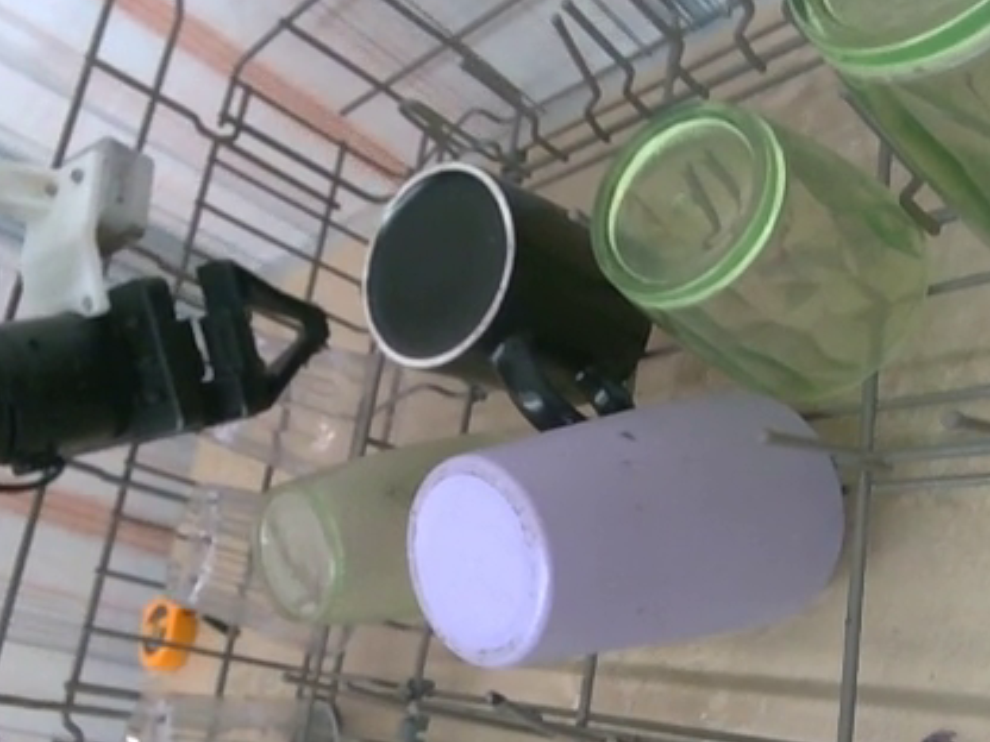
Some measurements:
approx. length of the black mug at [486, 291]:
4.5 inches.
deeper of the orange tape measure at [165, 631] and the black mug at [486, 291]:
The orange tape measure.
grip width for the black mug at [486, 291]:
2.8 inches.
depth of the cup at [610, 576]:
9.7 inches.
